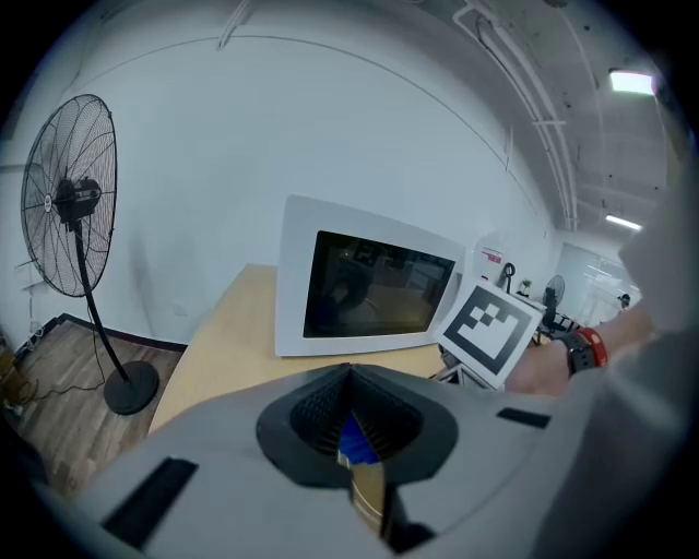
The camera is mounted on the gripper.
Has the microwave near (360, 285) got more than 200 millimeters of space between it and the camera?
yes
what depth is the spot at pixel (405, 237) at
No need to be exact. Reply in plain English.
That's 234 millimeters.
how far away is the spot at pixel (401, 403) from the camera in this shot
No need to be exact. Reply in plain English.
Around 62 millimeters.
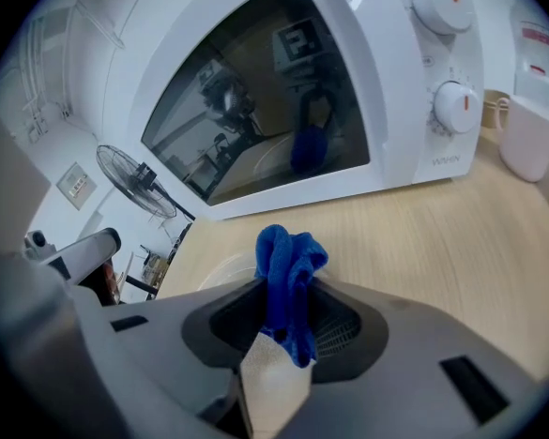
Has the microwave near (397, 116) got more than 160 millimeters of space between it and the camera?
no
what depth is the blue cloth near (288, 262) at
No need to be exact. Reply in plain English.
That's 104 millimeters.
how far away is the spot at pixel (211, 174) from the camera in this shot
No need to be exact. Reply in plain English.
Around 191 millimeters.
